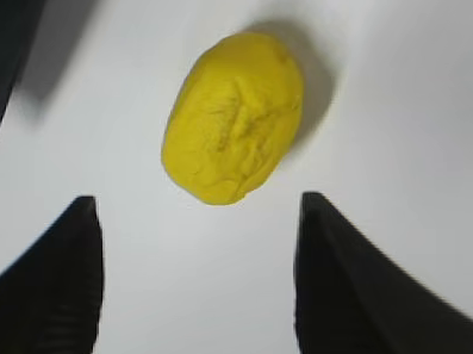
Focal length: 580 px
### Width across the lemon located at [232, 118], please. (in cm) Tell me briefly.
Just about 4 cm.

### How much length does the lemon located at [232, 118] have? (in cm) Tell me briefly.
I'd put the lemon located at [232, 118] at 6 cm.

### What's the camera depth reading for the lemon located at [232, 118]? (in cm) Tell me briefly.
20 cm from the camera.

